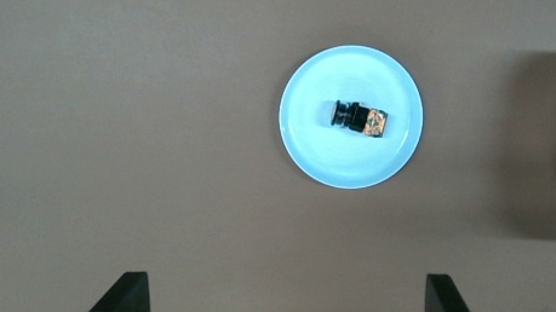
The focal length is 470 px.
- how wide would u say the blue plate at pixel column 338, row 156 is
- ~18.7 centimeters
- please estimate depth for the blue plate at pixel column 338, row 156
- ~62.6 centimeters
